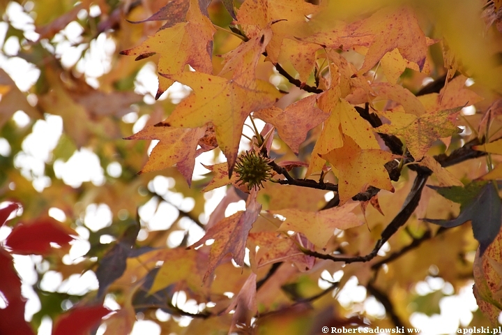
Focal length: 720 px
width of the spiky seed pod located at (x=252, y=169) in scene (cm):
3.3
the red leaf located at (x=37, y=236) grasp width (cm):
3.2
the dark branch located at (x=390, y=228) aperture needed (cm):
1.0
